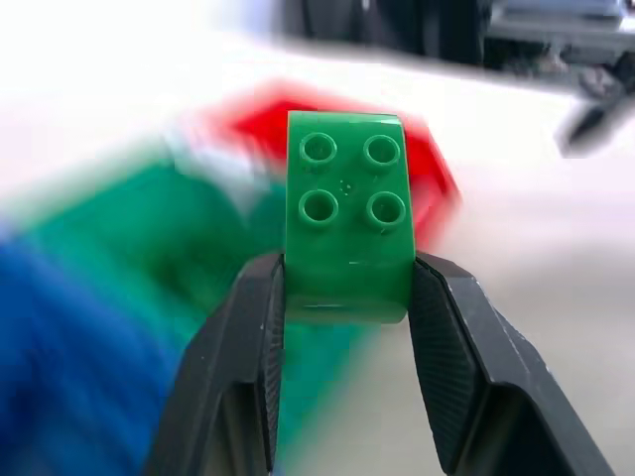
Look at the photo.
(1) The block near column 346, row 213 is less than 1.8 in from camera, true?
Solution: Nope
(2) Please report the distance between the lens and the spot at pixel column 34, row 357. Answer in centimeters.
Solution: About 19.1 cm
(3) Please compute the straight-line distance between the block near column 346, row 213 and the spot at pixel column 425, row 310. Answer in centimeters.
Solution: About 2.8 cm
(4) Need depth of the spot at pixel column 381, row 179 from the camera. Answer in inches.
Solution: About 3.7 in
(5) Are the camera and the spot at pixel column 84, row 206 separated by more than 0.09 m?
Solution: Yep
